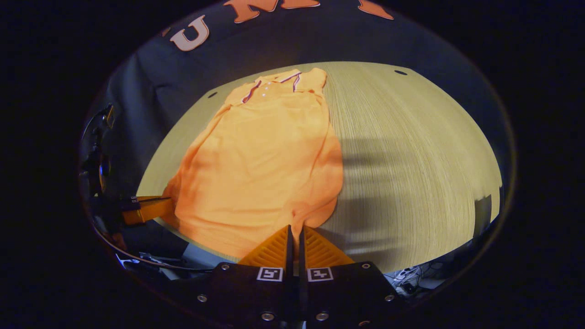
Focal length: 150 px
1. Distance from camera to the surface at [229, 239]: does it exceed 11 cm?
yes
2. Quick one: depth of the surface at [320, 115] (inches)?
roughly 9.1 in
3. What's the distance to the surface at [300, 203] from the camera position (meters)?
roughly 0.154 m
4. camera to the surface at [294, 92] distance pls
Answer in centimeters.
roughly 29.9 cm
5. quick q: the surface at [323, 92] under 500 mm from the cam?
yes
